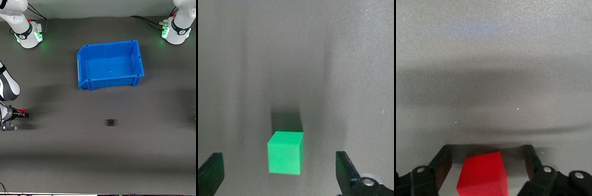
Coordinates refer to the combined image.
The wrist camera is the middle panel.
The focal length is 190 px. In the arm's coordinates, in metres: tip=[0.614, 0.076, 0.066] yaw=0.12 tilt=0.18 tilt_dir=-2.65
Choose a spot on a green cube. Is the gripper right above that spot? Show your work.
Green cube: at (286, 152)
Spot straight below the gripper: (287, 147)
Offset right in the picture ≈ -0.002 m
Offset up in the picture ≈ -0.006 m
Picture right, in the arm's axes = (cos(yaw), sin(yaw)) = (cos(0.12), sin(0.12)) = (0.993, 0.120)
Picture up, in the arm's axes = (-sin(yaw), cos(yaw)) = (-0.120, 0.993)
Move = offset right × picture right + offset up × picture up = -0.002 × (0.993, 0.120) + (-0.006) × (-0.120, 0.993) = (-0.001, -0.006) m
New position = tip + move = (0.614, 0.076) + (-0.001, -0.006) = (0.613, 0.070) m
Distance to move = √((-0.001)² + (-0.006)²) = 0.006 m
Lined up (within 0.02 m)? 0.006 < 0.02, so yes
